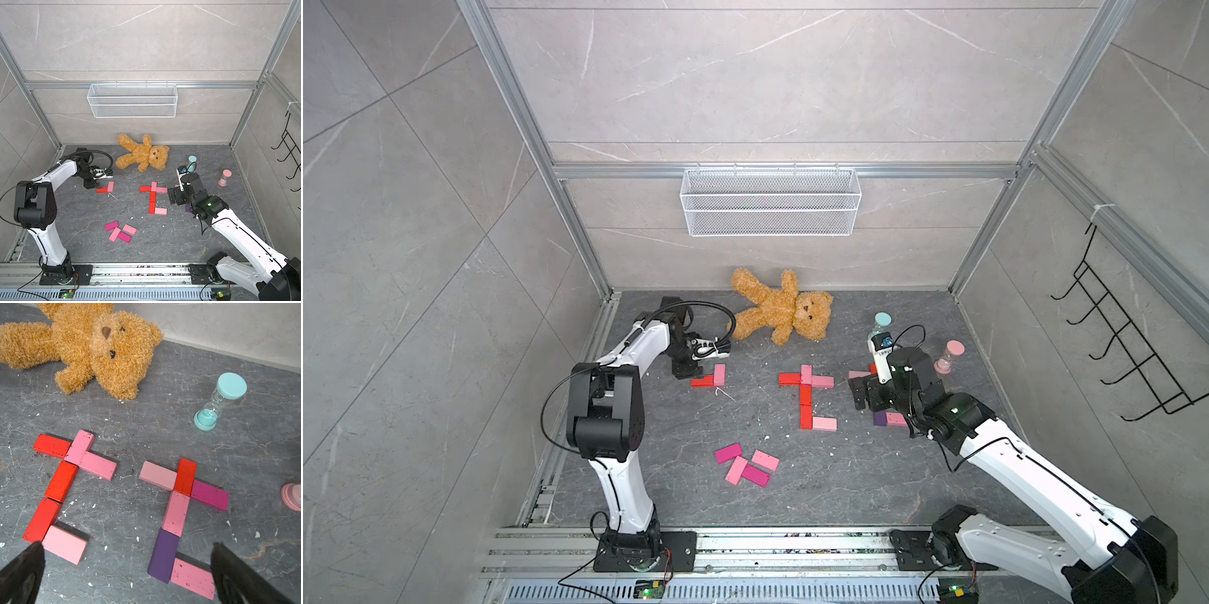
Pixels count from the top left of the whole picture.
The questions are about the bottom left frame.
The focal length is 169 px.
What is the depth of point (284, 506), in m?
0.292
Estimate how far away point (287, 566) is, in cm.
25.8
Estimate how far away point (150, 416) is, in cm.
34.8
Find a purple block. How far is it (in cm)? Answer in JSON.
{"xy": [163, 554], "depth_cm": 24.5}
